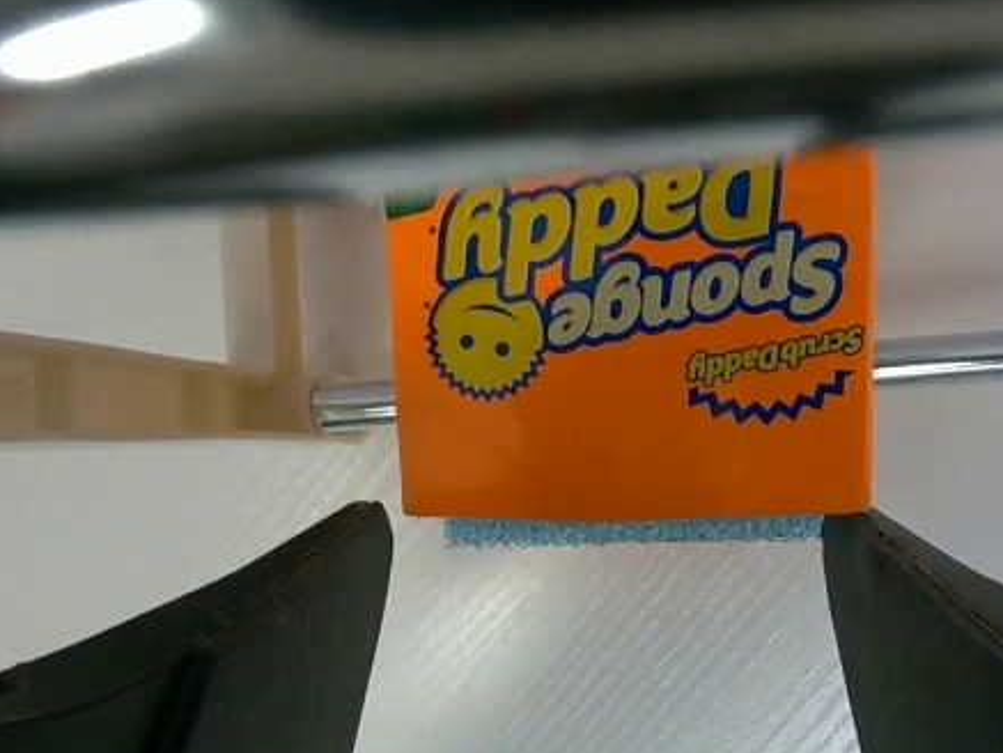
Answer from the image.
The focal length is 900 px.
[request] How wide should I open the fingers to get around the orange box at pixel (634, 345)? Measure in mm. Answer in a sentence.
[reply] The real-world width of the orange box at pixel (634, 345) is close to 47 millimeters.
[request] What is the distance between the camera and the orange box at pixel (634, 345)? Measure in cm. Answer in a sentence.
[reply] The orange box at pixel (634, 345) appears at a camera distance of 12.2 centimeters.
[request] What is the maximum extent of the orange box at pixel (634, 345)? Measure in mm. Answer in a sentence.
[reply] The maximum extent of the orange box at pixel (634, 345) is roughly 67 millimeters.
